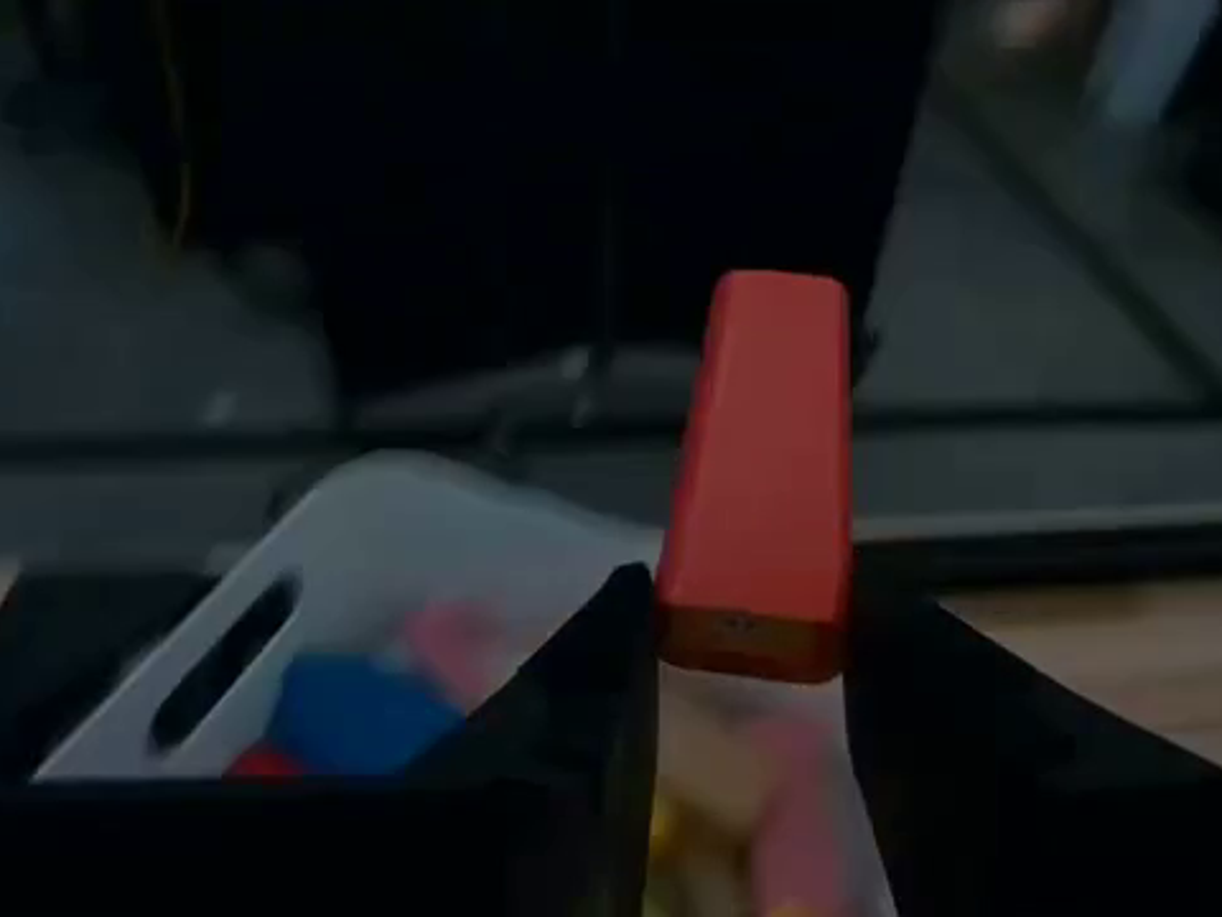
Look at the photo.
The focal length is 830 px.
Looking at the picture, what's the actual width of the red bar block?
0.02 m
